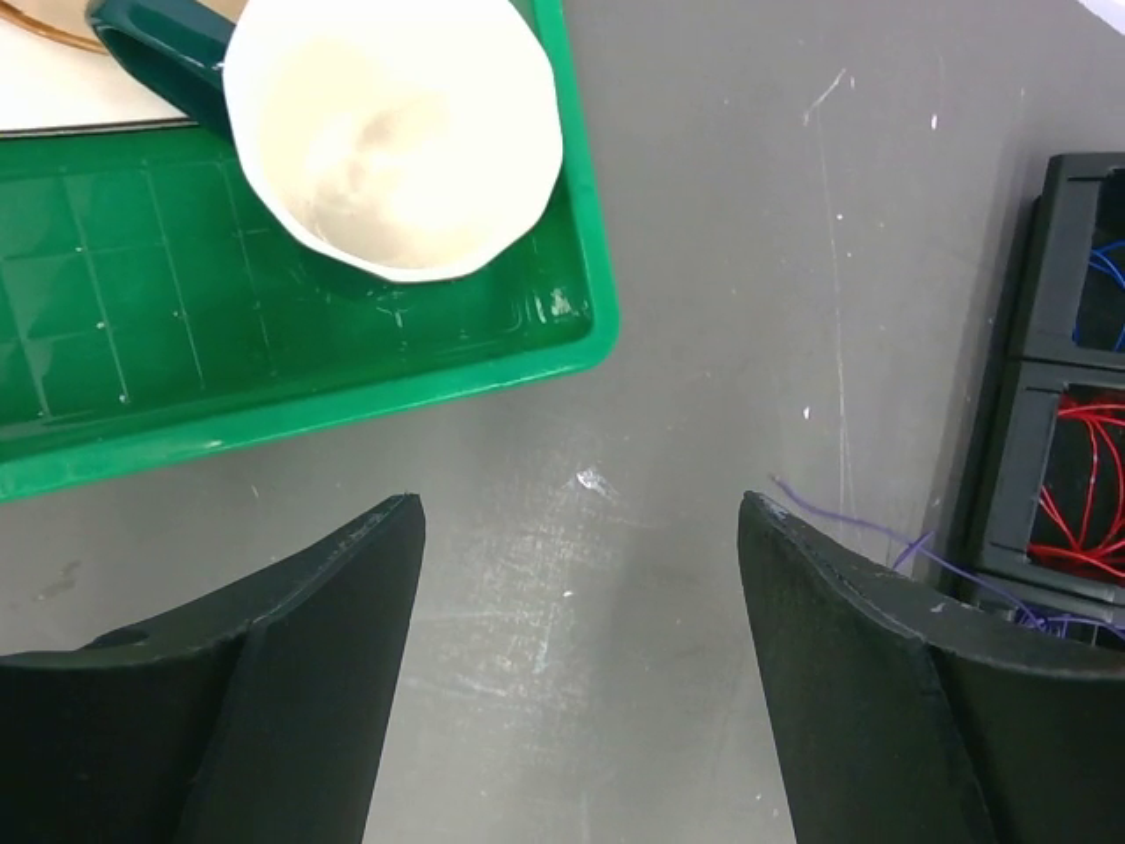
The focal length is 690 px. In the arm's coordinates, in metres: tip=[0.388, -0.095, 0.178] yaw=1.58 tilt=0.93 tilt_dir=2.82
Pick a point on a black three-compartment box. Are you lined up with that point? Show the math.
Black three-compartment box: at (1009, 544)
Where the gripper would land if lowered vertically: (433, 465)
Gap right in the picture ≈ 0.310 m
Gap up in the picture ≈ -0.051 m
Picture right, in the arm's axes = (cos(yaw), sin(yaw)) = (cos(1.58), sin(1.58)) = (-0.009, 1.000)
Picture up, in the arm's axes = (-sin(yaw), cos(yaw)) = (-1.000, -0.009)
Move = gap right · picture right + gap up · picture up = 0.310 · (-0.009, 1.000) + (-0.051) · (-1.000, -0.009) = (0.048, 0.310) m
Target = tip + move = (0.388, -0.095) + (0.048, 0.310) = (0.436, 0.215) m
Length of the move = √(0.048² + 0.310²) = 0.314 m
Lined up (within 0.02 m)? 0.314 ≥ 0.02, so no
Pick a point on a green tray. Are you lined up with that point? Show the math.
Green tray: at (173, 333)
Where the gripper would land if lowered vertically: (433, 465)
Gap right in the picture ≈ -0.098 m
Gap up in the picture ≈ 0.052 m
Picture right, in the arm's axes = (cos(yaw), sin(yaw)) = (cos(1.58), sin(1.58)) = (-0.009, 1.000)
Picture up, in the arm's axes = (-sin(yaw), cos(yaw)) = (-1.000, -0.009)
Move = gap right · picture right + gap up · picture up = -0.098 · (-0.009, 1.000) + 0.052 · (-1.000, -0.009) = (-0.051, -0.098) m
Target = tip + move = (0.388, -0.095) + (-0.051, -0.098) = (0.337, -0.193) m
Length of the move = √((-0.051)² + (-0.098)²) = 0.110 m
Lined up (within 0.02 m)? 0.110 ≥ 0.02, so no
